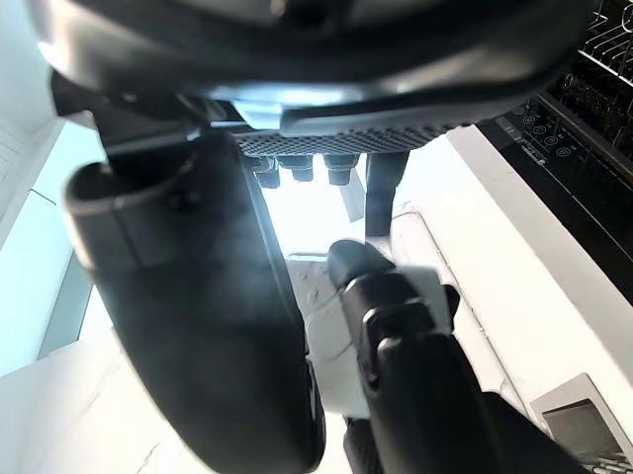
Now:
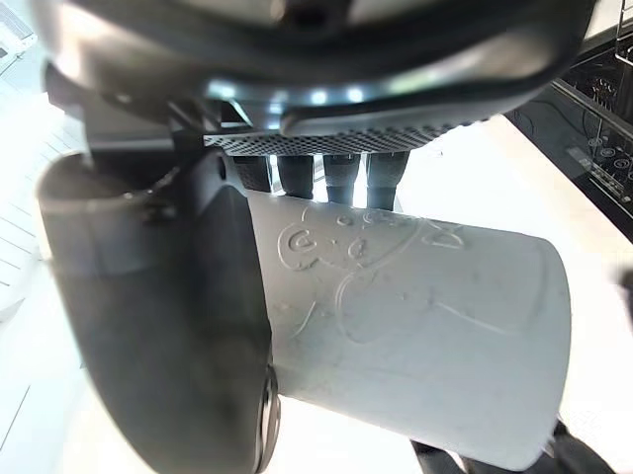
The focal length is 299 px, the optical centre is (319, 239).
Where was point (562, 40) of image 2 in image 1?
on the gripper
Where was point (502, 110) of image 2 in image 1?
on the gripper
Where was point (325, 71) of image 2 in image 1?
on the gripper
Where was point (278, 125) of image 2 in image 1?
on the gripper
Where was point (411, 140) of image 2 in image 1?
on the gripper
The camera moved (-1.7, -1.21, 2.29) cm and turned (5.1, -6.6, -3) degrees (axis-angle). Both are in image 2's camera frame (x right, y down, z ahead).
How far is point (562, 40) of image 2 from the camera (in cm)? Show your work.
In image 1: it moves with the camera, so can't triangulate
Depth ≈ 4.7 cm
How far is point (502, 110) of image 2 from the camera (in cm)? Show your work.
In image 1: it moves with the camera, so can't triangulate
Depth ≈ 6.0 cm
